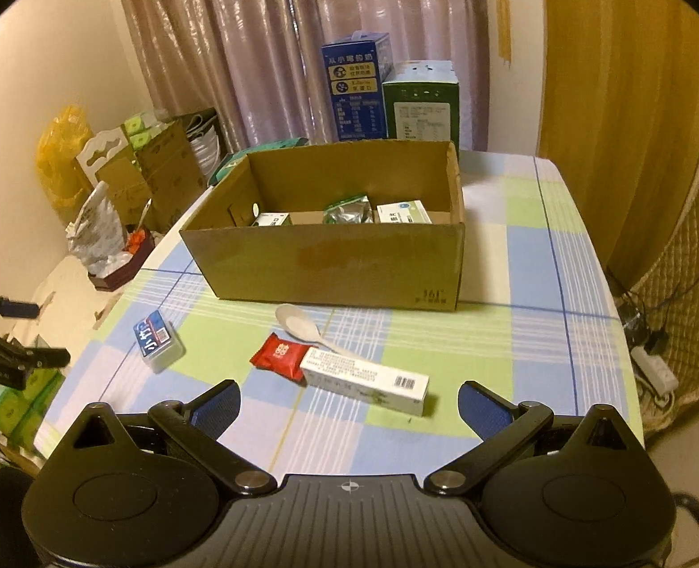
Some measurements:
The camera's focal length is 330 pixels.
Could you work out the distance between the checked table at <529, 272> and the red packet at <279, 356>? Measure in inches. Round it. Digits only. 13
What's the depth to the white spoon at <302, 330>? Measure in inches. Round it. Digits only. 15
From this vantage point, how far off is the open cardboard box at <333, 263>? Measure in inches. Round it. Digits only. 14
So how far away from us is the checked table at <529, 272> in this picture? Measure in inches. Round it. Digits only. 16
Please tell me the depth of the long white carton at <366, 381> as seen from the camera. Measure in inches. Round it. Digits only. 12
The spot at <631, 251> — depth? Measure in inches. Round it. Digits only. 28
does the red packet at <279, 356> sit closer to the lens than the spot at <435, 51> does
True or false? true
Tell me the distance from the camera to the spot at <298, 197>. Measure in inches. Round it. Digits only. 22
